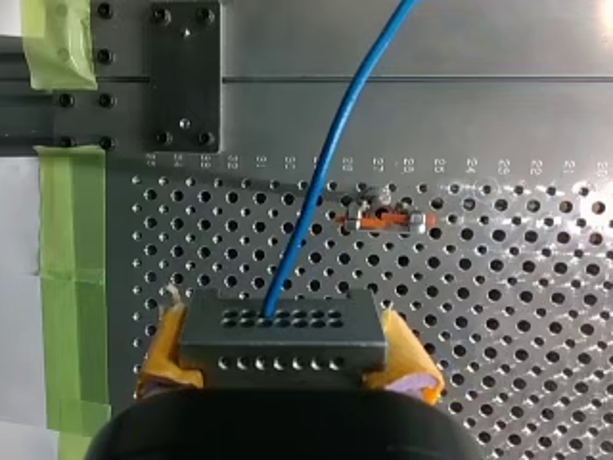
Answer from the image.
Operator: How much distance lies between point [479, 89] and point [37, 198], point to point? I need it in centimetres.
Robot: ~31.8 centimetres
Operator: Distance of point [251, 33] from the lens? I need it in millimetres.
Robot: ~391 millimetres
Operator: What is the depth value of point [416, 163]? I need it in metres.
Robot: ~0.390 metres
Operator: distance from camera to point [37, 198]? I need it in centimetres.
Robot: ~41.7 centimetres
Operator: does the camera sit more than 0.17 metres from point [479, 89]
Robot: Yes
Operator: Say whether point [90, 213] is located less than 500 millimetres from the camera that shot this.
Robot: Yes
